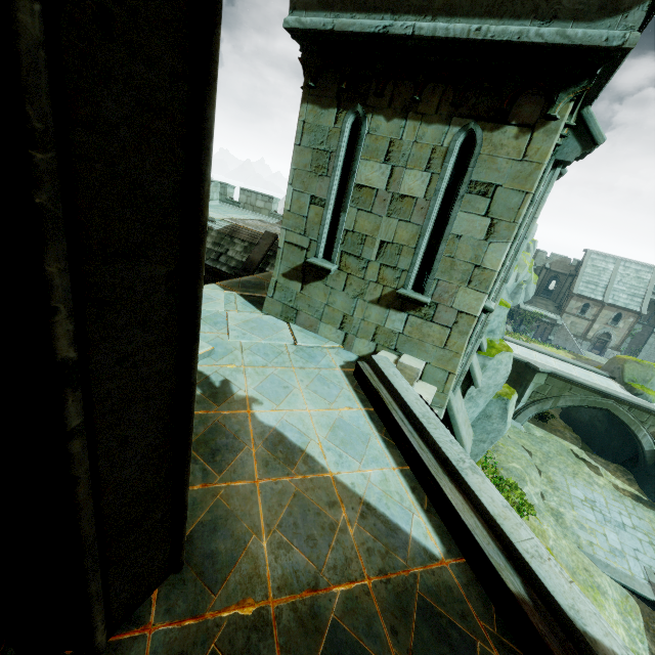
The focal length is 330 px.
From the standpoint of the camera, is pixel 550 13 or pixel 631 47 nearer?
pixel 631 47

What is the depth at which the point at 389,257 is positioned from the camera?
195 inches

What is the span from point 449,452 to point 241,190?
18744 millimetres

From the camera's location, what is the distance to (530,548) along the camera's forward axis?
2.53 m

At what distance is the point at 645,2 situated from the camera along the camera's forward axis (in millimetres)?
2998

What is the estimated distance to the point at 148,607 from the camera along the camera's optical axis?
199 centimetres

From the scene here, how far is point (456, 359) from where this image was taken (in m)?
4.88

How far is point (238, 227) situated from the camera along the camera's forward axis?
14.9 metres

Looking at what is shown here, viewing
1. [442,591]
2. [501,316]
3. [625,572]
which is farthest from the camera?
[625,572]

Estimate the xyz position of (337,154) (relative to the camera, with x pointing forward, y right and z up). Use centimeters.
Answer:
(487, 14, 258)

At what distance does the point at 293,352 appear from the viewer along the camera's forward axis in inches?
204

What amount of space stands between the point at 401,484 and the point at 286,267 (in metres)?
3.99

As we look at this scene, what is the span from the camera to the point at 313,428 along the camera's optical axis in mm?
3727

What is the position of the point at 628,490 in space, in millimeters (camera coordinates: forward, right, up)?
(20547, 18910, -10241)

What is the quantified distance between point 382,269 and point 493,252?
1.54m

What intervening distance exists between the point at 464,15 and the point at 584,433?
2963 centimetres

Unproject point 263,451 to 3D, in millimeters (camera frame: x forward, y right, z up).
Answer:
(3266, -638, -1240)

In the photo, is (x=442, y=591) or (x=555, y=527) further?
(x=555, y=527)

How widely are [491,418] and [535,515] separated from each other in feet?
18.0

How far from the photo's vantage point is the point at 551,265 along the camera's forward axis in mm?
51594

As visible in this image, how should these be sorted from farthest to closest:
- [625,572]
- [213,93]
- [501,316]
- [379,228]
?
[625,572]
[501,316]
[379,228]
[213,93]

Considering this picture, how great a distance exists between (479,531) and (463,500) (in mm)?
279

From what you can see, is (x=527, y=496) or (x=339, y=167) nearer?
(x=339, y=167)
